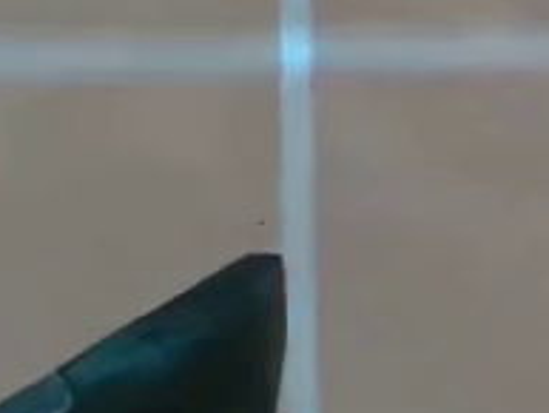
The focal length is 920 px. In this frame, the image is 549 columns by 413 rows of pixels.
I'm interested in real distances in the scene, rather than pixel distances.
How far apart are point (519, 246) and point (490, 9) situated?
0.055m

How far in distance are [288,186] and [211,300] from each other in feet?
0.360

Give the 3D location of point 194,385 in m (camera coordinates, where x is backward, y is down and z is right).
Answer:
(-0.081, 0.015, -0.006)

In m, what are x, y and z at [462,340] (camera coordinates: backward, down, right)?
(-0.194, 0.028, 0.040)

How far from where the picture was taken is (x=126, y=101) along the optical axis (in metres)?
0.203

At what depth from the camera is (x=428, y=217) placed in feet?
0.653

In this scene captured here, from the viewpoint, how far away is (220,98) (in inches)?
8.00

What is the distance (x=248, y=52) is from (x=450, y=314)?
0.235 feet

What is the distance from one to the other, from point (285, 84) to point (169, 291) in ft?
0.165

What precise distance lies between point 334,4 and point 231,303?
5.07 inches

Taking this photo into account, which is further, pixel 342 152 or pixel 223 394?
pixel 342 152

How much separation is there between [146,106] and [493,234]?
0.260 feet

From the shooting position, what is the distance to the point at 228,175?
7.88 inches

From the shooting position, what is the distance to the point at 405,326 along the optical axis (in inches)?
7.68

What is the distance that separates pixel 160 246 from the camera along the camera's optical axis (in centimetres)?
19.8

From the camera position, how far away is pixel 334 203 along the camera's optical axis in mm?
199

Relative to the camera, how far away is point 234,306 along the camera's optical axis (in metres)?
0.091

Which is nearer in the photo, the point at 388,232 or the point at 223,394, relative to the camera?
the point at 223,394

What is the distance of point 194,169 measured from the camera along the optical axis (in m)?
0.200

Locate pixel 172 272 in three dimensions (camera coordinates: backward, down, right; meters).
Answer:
(-0.197, 0.013, -0.020)

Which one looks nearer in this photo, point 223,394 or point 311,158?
point 223,394
